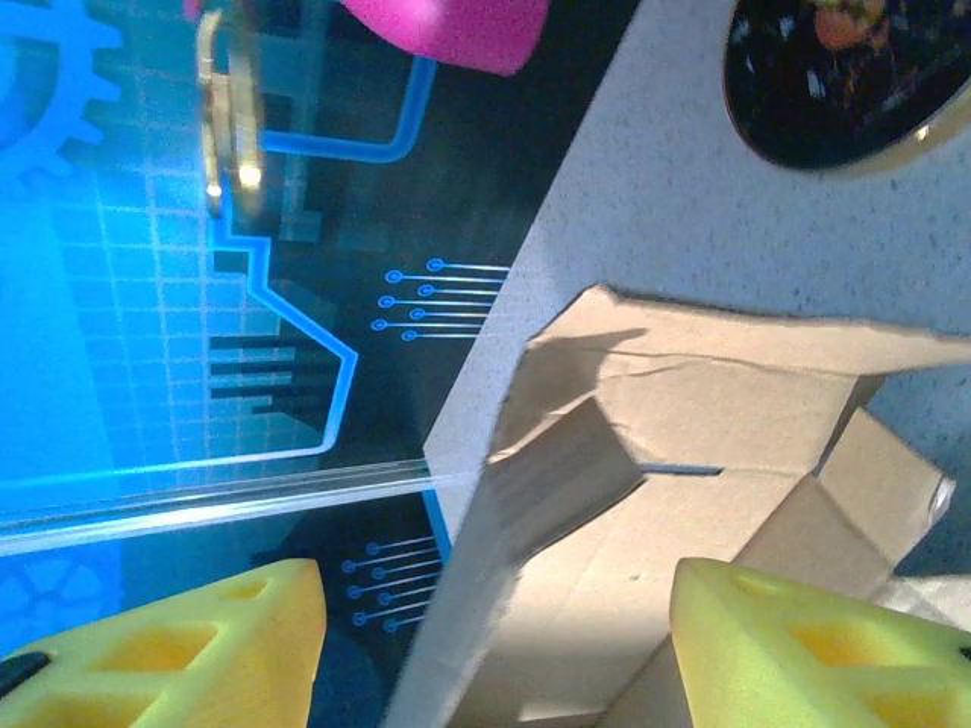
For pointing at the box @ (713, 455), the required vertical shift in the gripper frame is down.
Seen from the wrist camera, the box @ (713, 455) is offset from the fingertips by 9.2 centimeters right.
